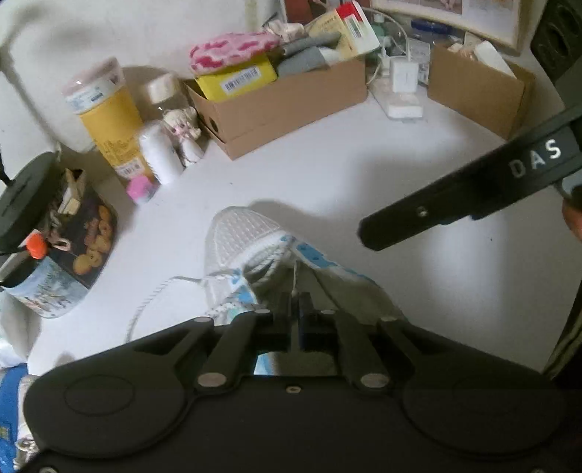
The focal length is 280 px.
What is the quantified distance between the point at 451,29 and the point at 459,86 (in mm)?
164

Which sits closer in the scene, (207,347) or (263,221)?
(207,347)

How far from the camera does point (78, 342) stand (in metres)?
0.250

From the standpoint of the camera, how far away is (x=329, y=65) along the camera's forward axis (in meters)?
0.369

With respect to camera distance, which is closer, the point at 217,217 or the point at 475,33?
the point at 217,217

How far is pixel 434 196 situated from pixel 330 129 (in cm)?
35.8

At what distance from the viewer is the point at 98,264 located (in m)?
0.303

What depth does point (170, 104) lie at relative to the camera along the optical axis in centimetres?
38.6

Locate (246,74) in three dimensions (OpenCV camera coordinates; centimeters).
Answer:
(-6.3, -22.7, 33.3)

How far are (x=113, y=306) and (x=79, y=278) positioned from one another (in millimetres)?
65

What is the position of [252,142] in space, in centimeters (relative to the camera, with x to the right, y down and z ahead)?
(-5.8, -14.4, 40.0)

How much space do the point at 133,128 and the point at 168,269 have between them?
223mm

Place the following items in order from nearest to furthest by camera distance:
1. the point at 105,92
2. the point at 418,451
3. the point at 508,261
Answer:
the point at 418,451 → the point at 508,261 → the point at 105,92

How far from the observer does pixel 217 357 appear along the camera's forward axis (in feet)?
0.223

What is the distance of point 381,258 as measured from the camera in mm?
272

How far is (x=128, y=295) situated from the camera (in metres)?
0.283

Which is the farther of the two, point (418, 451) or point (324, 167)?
point (324, 167)

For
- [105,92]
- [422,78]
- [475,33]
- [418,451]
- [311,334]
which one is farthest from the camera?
[422,78]

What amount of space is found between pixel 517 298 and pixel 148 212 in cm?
48.4

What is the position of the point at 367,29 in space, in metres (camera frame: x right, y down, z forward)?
(0.116, -0.316, 0.320)

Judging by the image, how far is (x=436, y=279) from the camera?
0.247 meters

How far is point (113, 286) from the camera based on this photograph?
0.294m

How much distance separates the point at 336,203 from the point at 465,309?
7.48 inches
